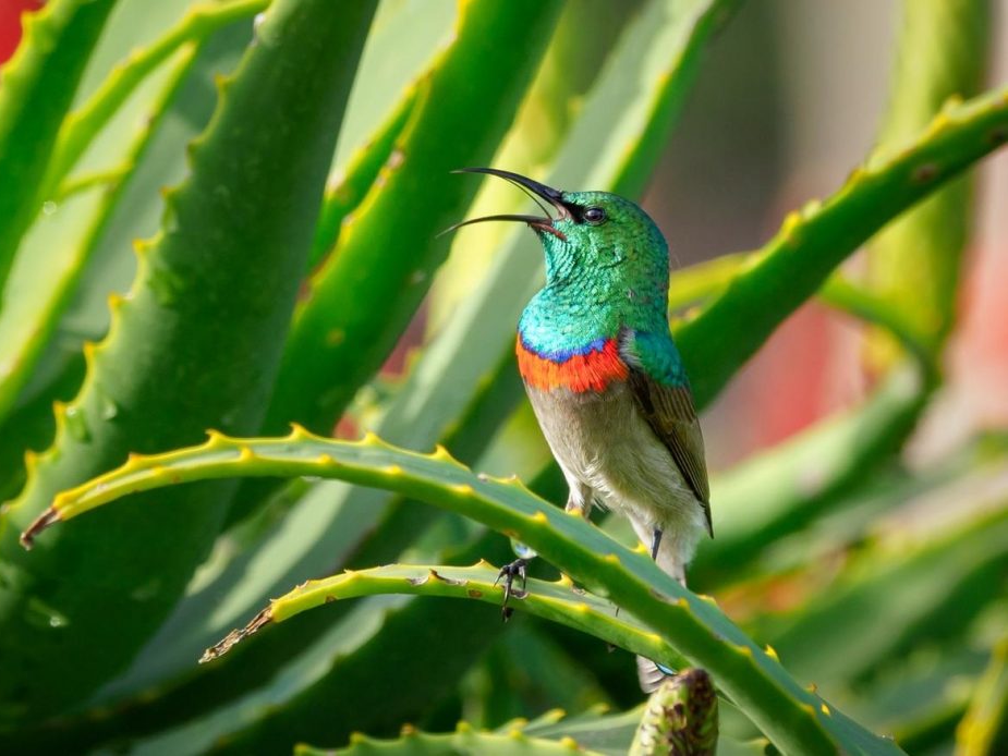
- What distance separates the aloe leaf seen at <463, 587> from the camera?
- 0.337 m
- So how far away from us is the small sunbird seen at <609, 373> in this picture?
- 0.414 m
